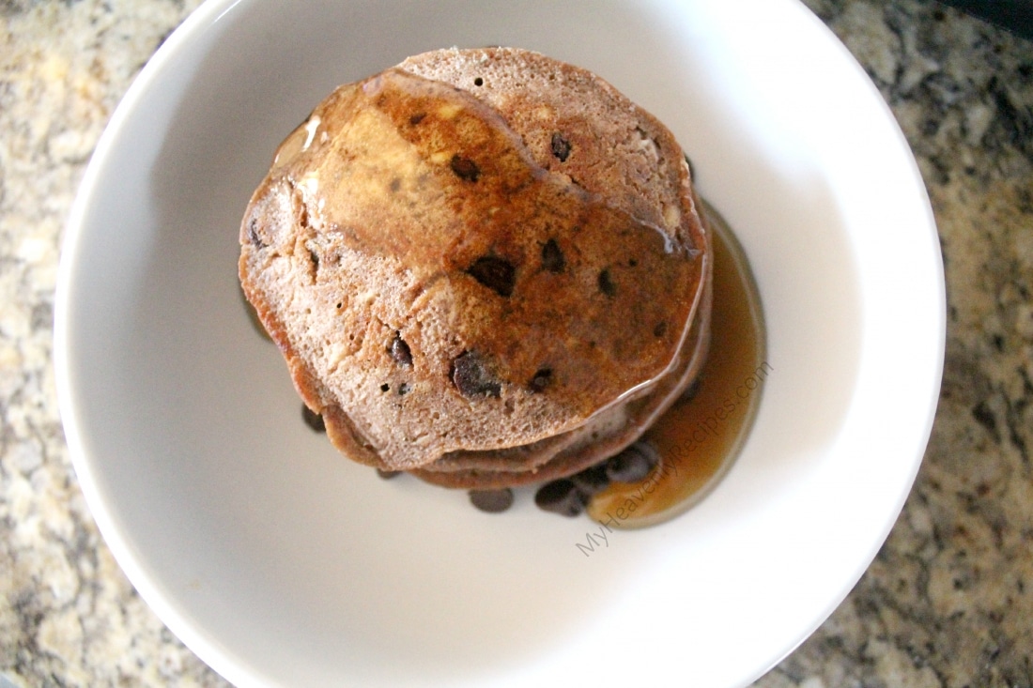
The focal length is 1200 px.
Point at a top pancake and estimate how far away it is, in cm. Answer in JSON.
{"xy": [471, 255], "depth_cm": 25.6}
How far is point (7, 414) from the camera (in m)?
0.320
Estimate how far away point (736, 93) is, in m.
0.292
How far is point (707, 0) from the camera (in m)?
0.279
